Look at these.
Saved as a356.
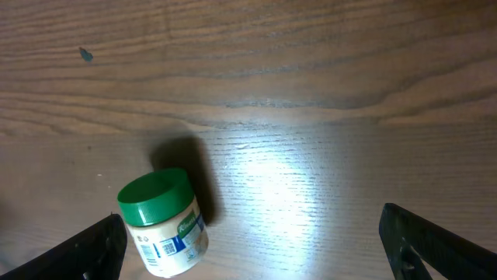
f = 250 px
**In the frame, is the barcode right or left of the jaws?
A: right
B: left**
B

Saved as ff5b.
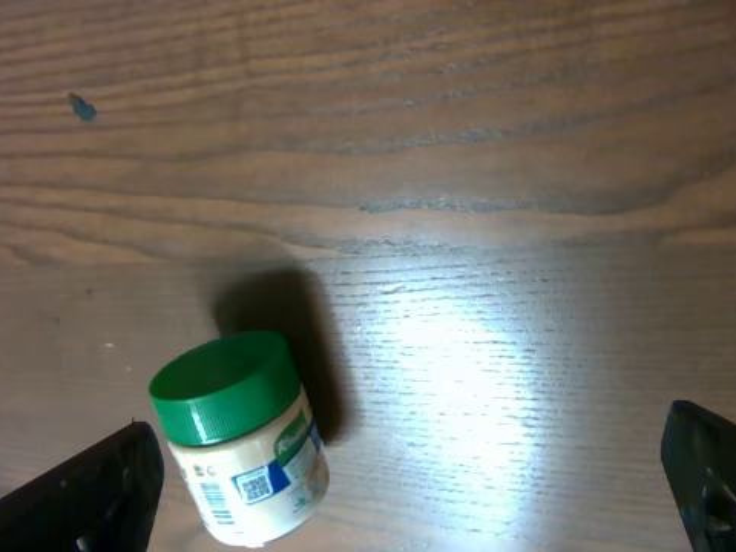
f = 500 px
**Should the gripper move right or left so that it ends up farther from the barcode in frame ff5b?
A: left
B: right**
B

